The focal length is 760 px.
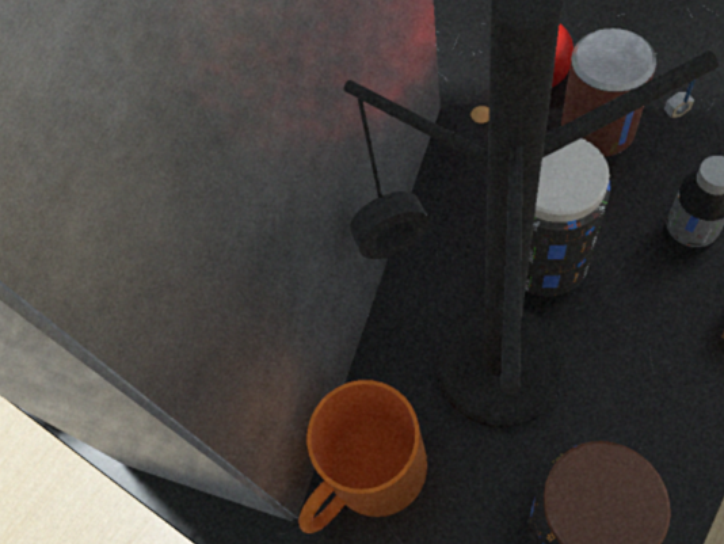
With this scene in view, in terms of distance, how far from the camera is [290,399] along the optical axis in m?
0.55

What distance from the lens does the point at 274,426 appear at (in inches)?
20.89

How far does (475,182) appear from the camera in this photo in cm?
76.6

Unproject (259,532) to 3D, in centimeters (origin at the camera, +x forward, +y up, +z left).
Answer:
(64.4, -21.5, 8.5)

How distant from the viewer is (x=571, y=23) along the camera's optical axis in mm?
842

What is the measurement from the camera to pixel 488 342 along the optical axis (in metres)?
0.60

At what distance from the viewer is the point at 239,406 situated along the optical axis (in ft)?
1.50

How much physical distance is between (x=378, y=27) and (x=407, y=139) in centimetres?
17.1

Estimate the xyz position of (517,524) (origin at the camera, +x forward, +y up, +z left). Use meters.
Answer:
(0.619, -0.201, -0.124)

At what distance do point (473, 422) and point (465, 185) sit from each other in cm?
24.1

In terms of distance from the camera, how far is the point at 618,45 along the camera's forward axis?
68.2cm

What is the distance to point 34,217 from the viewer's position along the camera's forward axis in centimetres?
24.8

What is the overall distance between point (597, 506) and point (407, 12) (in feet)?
1.28

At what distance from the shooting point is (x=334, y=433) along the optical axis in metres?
0.64

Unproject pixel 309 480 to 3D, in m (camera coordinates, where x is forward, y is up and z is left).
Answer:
(0.654, -0.176, 0.044)

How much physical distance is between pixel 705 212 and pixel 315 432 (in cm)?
37.1
